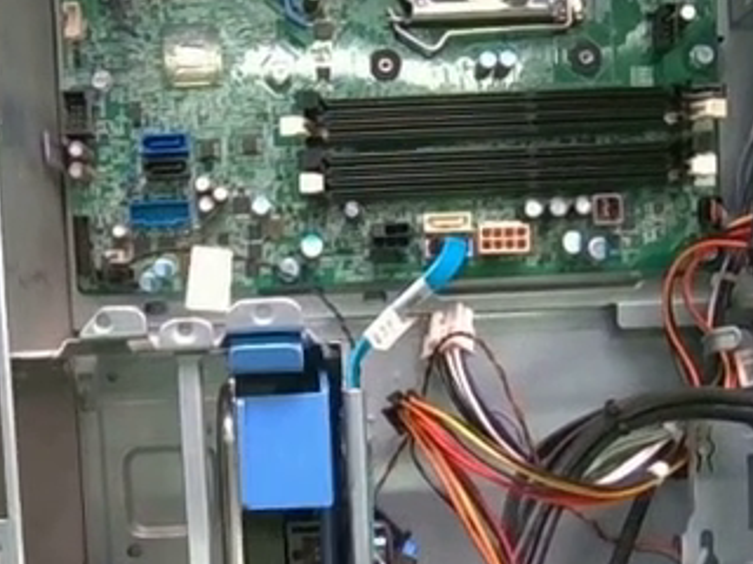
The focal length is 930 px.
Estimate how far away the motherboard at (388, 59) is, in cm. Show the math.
Physical span: about 24.8 cm
Edges: (62, 59), (716, 59)
Span in the image = 716 - 62 = 654 px
Depth = focal length * physical span / span in the image = 930 * 24.8 / 654 = 35.3 cm
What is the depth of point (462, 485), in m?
0.310
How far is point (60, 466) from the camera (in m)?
0.340
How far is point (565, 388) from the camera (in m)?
0.374
